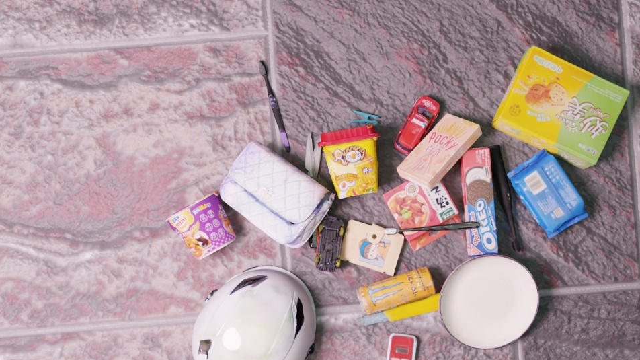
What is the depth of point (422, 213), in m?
1.17
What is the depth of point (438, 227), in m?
1.15
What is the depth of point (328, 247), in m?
1.17
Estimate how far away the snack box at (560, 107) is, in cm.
118.6
